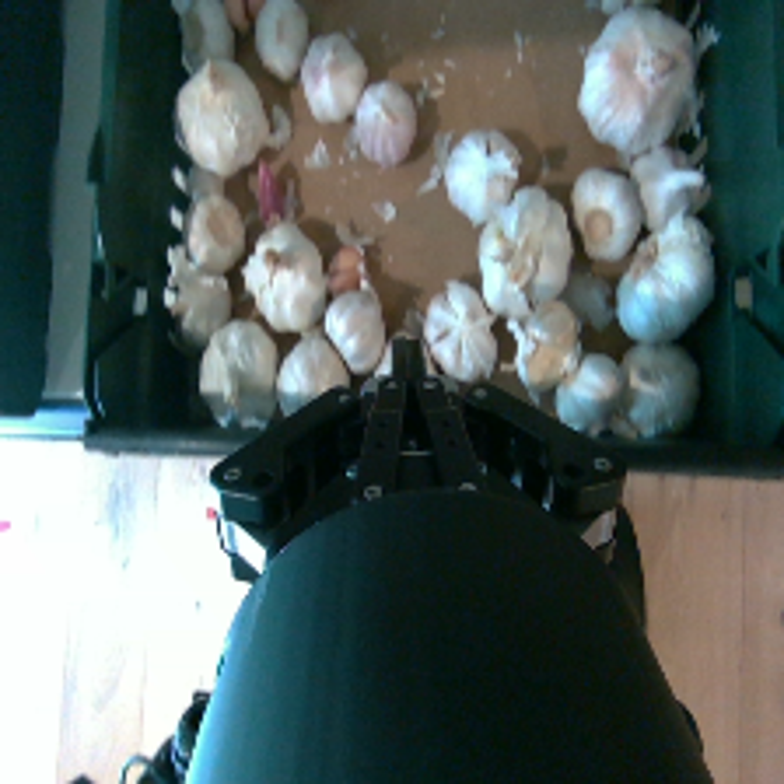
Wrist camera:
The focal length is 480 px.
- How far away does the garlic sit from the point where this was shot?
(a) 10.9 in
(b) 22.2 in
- a
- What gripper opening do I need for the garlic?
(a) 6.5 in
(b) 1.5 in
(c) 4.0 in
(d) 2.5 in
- b
